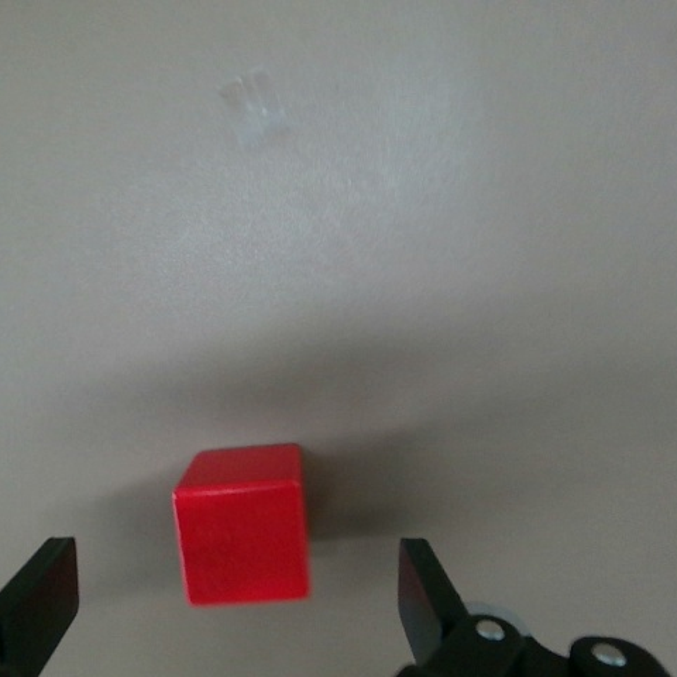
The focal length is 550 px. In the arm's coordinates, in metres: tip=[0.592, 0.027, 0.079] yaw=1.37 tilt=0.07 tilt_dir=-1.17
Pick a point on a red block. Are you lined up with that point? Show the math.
Red block: pixel (239, 497)
Going straight down, the gripper lands at: (253, 496)
Offset right in the picture ≈ -0.005 m
Offset up in the picture ≈ 0.000 m
Picture right, in the arm's axes = (cos(yaw), sin(yaw)) = (cos(1.37), sin(1.37)) = (0.199, 0.980)
Picture up, in the arm's axes = (-sin(yaw), cos(yaw)) = (-0.980, 0.199)
Move = offset right × picture right + offset up × picture up = -0.005 × (0.199, 0.980) + 0.000 × (-0.980, 0.199) = (-0.001, -0.005) m
New position = tip + move = (0.592, 0.027) + (-0.001, -0.005) = (0.591, 0.022) m
Distance to move = √((-0.001)² + (-0.005)²) = 0.005 m
Lined up (within 0.02 m)? 0.005 < 0.02, so yes
